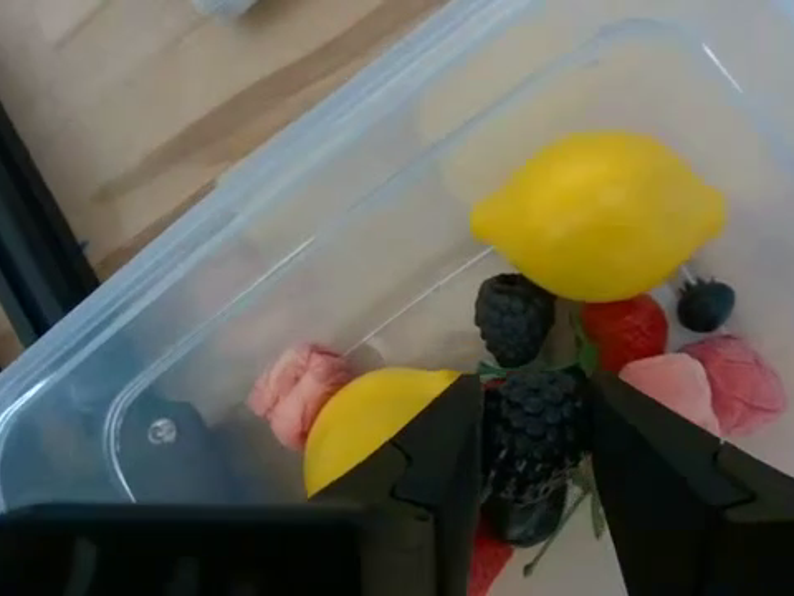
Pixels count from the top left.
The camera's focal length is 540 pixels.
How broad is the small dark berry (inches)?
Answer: I'd say 0.6 inches.
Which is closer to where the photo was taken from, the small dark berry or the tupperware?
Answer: The closer one is the small dark berry.
